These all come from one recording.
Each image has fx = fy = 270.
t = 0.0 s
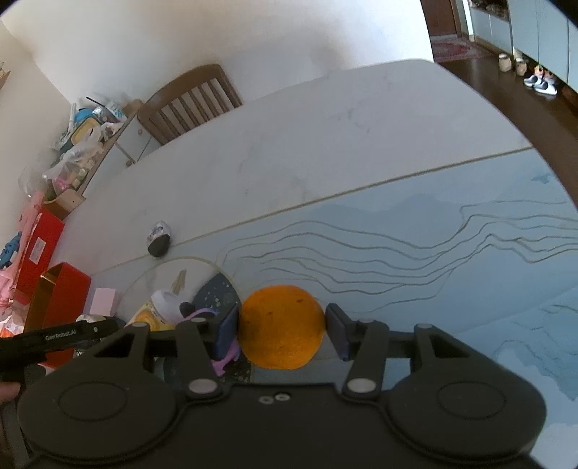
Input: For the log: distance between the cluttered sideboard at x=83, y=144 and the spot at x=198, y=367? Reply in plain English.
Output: Straight-line distance, the cluttered sideboard at x=83, y=144 to the spot at x=198, y=367: 1053 millimetres.
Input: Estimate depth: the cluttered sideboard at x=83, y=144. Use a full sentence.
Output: The cluttered sideboard at x=83, y=144 sits 725 millimetres from the camera.
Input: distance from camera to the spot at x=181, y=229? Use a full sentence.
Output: From the viewpoint of this photo, the spot at x=181, y=229 is 328 millimetres away.
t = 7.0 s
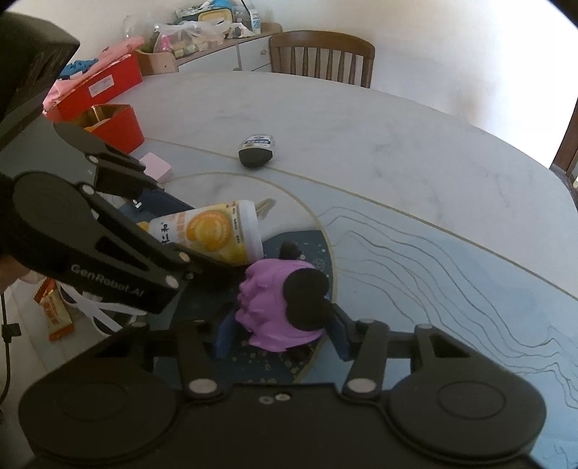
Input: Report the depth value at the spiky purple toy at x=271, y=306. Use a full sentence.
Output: Relative to the camera, the spiky purple toy at x=271, y=306 sits at a depth of 119 millimetres.
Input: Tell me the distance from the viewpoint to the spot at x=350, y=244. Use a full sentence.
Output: The distance between the camera and the spot at x=350, y=244 comes out to 205 millimetres.
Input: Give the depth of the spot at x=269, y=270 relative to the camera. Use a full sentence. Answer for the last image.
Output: In camera coordinates, the spot at x=269, y=270 has a depth of 128 millimetres.
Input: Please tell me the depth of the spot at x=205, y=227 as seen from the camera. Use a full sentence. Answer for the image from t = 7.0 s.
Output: The spot at x=205, y=227 lies at roughly 165 millimetres from the camera.
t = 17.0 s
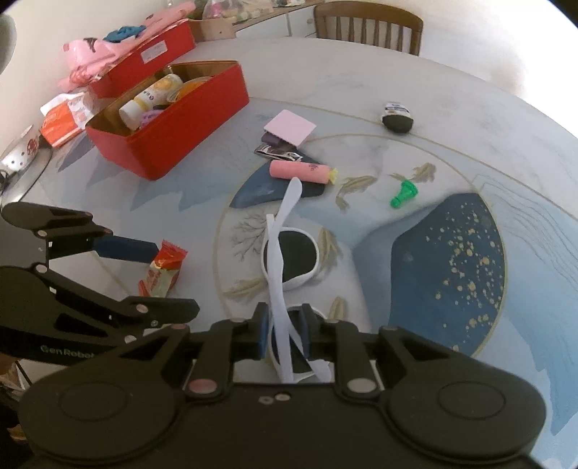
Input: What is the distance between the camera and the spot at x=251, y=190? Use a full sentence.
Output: Along the camera's viewing axis, the spot at x=251, y=190 is 240 millimetres out.
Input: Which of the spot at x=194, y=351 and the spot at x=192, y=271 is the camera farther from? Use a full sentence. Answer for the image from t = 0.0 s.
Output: Comparing the spot at x=192, y=271 and the spot at x=194, y=351, the more distant object is the spot at x=192, y=271.
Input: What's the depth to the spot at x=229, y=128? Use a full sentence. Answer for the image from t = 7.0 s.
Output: The spot at x=229, y=128 sits 333 millimetres from the camera.
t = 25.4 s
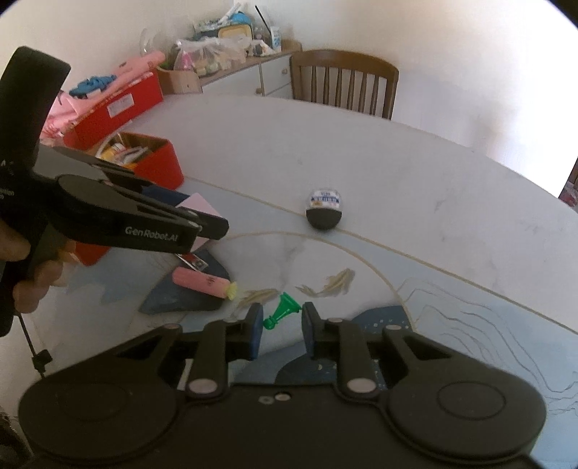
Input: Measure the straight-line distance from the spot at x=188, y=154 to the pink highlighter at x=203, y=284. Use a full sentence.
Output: The distance separating the spot at x=188, y=154 and the pink highlighter at x=203, y=284 is roughly 264 millimetres.
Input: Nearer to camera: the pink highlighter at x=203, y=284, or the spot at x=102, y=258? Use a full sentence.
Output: The pink highlighter at x=203, y=284 and the spot at x=102, y=258 differ in depth, and the closer of them is the pink highlighter at x=203, y=284.
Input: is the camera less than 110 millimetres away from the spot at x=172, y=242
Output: no
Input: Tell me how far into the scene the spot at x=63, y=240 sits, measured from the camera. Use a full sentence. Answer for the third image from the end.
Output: The spot at x=63, y=240 lies at roughly 72 millimetres from the camera.
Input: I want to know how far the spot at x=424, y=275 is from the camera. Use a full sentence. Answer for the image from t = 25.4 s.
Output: The camera sees the spot at x=424, y=275 at a depth of 222 millimetres.
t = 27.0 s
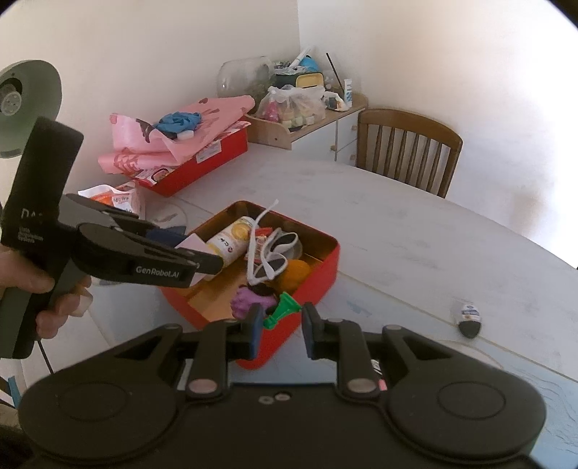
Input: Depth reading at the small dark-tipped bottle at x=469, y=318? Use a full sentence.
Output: The camera depth at the small dark-tipped bottle at x=469, y=318 is 278 millimetres.
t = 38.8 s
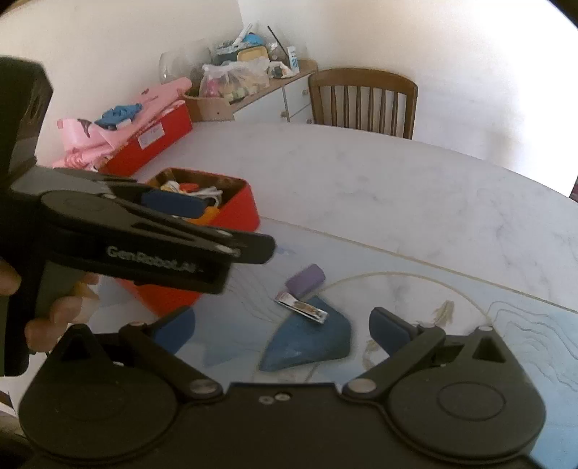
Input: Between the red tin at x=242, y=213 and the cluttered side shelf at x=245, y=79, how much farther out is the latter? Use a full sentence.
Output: With the red tin at x=242, y=213 set to zero depth, the cluttered side shelf at x=245, y=79 sits at 392 millimetres.
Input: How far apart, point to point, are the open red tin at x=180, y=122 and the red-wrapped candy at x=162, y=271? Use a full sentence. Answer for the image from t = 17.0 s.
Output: The Euclidean distance from the open red tin at x=180, y=122 to the red-wrapped candy at x=162, y=271 measures 174 millimetres.
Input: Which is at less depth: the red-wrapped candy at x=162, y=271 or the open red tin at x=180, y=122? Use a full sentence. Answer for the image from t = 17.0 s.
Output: Looking at the red-wrapped candy at x=162, y=271 and the open red tin at x=180, y=122, what sits nearer the lens is the red-wrapped candy.
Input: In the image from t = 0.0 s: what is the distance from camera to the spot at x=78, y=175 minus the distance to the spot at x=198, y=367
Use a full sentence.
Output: The extra depth of the spot at x=78, y=175 over the spot at x=198, y=367 is 635 millimetres.
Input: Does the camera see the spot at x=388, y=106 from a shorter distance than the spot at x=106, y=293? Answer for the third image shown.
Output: no
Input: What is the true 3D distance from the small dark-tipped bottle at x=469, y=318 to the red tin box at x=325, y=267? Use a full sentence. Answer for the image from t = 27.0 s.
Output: The distance separating the small dark-tipped bottle at x=469, y=318 and the red tin box at x=325, y=267 is roughly 206 millimetres.
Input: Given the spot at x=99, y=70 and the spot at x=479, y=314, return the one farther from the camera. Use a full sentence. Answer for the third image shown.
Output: Of the spot at x=99, y=70 and the spot at x=479, y=314, the one farther from the camera is the spot at x=99, y=70.
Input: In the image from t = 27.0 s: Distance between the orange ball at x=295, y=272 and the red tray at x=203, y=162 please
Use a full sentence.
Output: The 3D distance between the orange ball at x=295, y=272 and the red tray at x=203, y=162 comes to 429 millimetres.
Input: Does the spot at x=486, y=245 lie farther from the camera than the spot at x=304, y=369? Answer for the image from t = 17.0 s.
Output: yes
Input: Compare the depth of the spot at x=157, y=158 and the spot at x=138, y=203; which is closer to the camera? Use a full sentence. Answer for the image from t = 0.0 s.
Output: Checking the spot at x=157, y=158 against the spot at x=138, y=203, the one with less depth is the spot at x=138, y=203.
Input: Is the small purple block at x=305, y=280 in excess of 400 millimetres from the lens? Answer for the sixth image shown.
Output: no
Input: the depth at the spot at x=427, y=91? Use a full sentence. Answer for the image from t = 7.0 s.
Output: Measured from the camera, the spot at x=427, y=91 is 817 millimetres away.
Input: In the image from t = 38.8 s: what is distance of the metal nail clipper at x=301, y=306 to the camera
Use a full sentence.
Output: The z-distance from the camera to the metal nail clipper at x=301, y=306 is 256 millimetres.
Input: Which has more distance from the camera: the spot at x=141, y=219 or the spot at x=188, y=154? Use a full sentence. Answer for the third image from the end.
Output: Of the two, the spot at x=188, y=154 and the spot at x=141, y=219, the farther is the spot at x=188, y=154.
